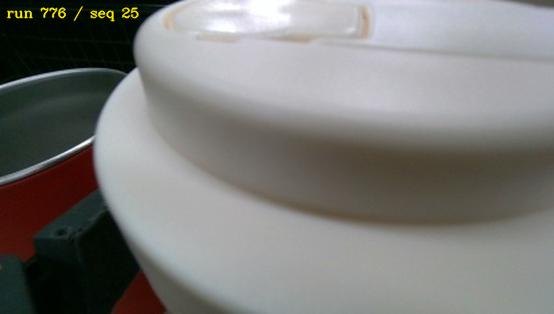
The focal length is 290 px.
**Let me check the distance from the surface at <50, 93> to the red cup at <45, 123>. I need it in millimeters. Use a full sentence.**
The distance from the surface at <50, 93> to the red cup at <45, 123> is 16 mm.

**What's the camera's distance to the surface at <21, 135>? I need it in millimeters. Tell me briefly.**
The surface at <21, 135> is at a depth of 139 mm.

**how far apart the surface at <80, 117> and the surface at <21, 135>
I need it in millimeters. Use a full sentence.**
The actual distance between the surface at <80, 117> and the surface at <21, 135> is close to 26 mm.

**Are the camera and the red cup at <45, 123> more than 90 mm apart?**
yes

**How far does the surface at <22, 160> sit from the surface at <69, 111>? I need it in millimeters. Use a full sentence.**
The straight-line distance between the surface at <69, 111> and the surface at <22, 160> is 32 mm.

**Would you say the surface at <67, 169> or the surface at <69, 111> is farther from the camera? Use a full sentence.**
Of the surface at <67, 169> and the surface at <69, 111>, the more remote from the camera is the surface at <69, 111>.

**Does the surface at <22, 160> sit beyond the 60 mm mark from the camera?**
yes

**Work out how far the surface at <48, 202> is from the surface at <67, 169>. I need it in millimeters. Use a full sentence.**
The segment joining the surface at <48, 202> and the surface at <67, 169> has a length of 13 mm.

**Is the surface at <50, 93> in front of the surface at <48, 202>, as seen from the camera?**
no

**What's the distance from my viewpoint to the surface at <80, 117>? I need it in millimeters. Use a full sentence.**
The range from the camera to the surface at <80, 117> is 150 mm.

